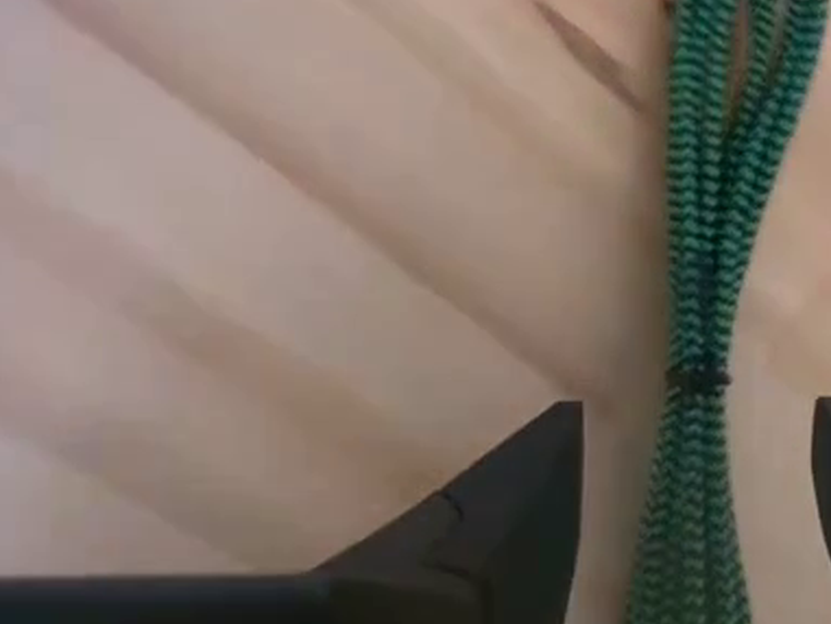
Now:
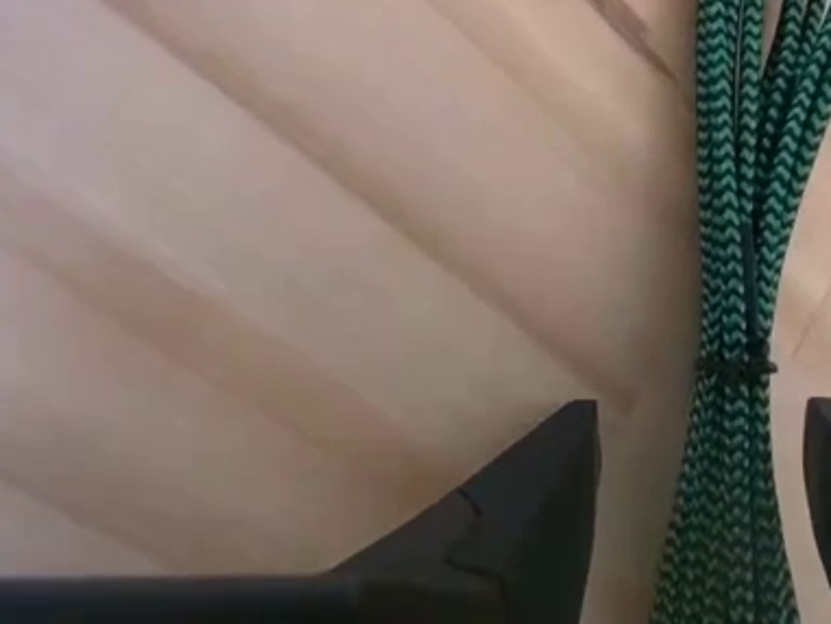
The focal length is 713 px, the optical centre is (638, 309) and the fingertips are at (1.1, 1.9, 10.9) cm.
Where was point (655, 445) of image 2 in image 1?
[631, 444]
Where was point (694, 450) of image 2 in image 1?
[661, 452]
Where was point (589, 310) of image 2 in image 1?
[568, 323]
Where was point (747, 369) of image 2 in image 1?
[702, 381]
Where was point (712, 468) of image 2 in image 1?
[673, 468]
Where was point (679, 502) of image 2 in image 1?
[648, 496]
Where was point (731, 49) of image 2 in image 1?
[696, 88]
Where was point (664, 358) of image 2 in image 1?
[639, 366]
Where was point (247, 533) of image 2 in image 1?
[276, 517]
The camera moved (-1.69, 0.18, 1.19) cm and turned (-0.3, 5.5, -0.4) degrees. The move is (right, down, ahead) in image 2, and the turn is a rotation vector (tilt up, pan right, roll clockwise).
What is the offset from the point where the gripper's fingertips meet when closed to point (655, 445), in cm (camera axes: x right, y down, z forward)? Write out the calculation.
Match in image 1: (631, 444)
Lens distortion: small
Corrected for the turn = (631, 444) rotated by (0.3, -5.5, 0.4) degrees = (561, 441)
Disparity in x = 561 - 655 = -94 px
Pixels from centre = 561 - 638 = -77 px
Depth = (focal length × move right - pixels from centre × move ahead) / disparity = (713 × (-1.69) - (-77) × 1.19) / (-94) = (-1204.97 - (-91.63)) / (-94) = -1113.34 / (-94) = 11.8 cm
Right of the camera = (x - centre x) × depth / focal length = (655 - 638) × 11.8 / 713 = 0.3 cm
Down from the camera = (y - centre y) × depth / focal length = (445 - 309) × 11.8 / 713 = 2.3 cm
Offset = (right, down, depth) - fingertips = (0.3, 2.3, 11.8) - (1.1, 1.9, 10.9) = (-0.8, 0.4, 0.9) cm
Between the fingers? maybe
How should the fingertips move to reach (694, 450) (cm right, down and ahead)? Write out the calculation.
Match in image 1: (661, 452)
Lens distortion: small
Corrected for the turn = (661, 452) rotated by (0.3, -5.5, 0.4) degrees = (592, 448)
Disparity in x = 592 - 694 = -102 px
Pixels from centre = 592 - 638 = -46 px
Depth = (focal length × move right - pixels from centre × move ahead) / disparity = (713 × (-1.69) - (-46) × 1.19) / (-102) = (-1204.97 - (-54.74)) / (-102) = -1150.23 / (-102) = 11.3 cm
Right of the camera = (x - centre x) × depth / focal length = (694 - 638) × 11.3 / 713 = 0.9 cm
Down from the camera = (y - centre y) × depth / focal length = (450 - 309) × 11.3 / 713 = 2.2 cm
Offset = (right, down, depth) - fingertips = (0.9, 2.2, 11.3) - (1.1, 1.9, 10.9) = (-0.2, 0.3, 0.4) cm
Between the fingers? yes
